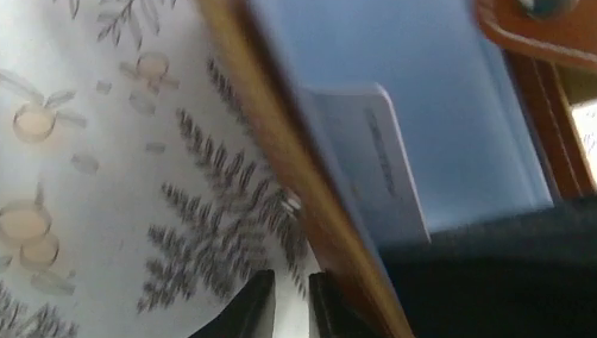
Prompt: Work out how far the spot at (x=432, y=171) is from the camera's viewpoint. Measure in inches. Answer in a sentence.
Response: Measured from the camera, the spot at (x=432, y=171) is 4.2 in away.

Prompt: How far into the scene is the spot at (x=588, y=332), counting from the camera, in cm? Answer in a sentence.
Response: The z-distance from the camera to the spot at (x=588, y=332) is 7.1 cm.

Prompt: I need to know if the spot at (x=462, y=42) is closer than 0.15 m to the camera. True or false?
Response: True

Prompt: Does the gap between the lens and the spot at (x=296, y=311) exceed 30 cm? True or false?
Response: False

